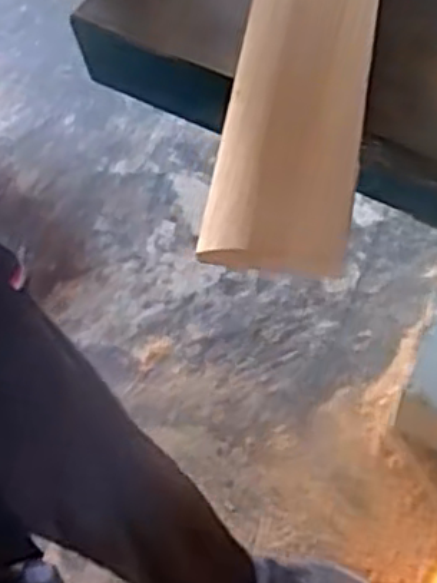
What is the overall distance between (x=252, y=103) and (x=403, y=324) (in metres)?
0.986

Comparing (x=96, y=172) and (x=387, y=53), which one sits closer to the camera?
(x=387, y=53)

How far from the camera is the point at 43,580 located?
1.211 m

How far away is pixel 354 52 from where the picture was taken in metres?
0.481

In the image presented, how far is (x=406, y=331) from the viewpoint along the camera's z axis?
140.6 cm

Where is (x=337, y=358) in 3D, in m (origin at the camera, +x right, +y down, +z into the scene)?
(0.195, 0.108, 1.404)

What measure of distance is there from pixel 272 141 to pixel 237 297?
100.6 cm

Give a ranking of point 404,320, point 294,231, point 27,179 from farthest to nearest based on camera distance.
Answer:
point 27,179 > point 404,320 > point 294,231

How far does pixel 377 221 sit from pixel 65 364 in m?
0.932

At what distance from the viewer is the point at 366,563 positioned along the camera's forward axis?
1.251 meters

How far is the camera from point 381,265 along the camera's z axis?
1471mm

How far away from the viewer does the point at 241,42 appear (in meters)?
0.515

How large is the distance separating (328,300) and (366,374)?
0.144m

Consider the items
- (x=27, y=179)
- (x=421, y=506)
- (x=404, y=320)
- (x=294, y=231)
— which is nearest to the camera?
(x=294, y=231)

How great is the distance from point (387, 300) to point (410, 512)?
0.350 metres

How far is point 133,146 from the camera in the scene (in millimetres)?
1634

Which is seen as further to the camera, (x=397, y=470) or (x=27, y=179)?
(x=27, y=179)

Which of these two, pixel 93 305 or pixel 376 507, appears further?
pixel 93 305

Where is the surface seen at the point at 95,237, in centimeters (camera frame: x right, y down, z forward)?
(-22.2, -10.1, 157.0)

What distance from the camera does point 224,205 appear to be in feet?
1.511

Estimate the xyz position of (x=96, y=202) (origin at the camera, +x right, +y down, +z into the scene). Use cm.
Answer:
(-22.2, -16.5, 158.3)

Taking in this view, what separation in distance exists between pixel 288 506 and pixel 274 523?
32mm

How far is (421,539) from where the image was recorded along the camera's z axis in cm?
125.0
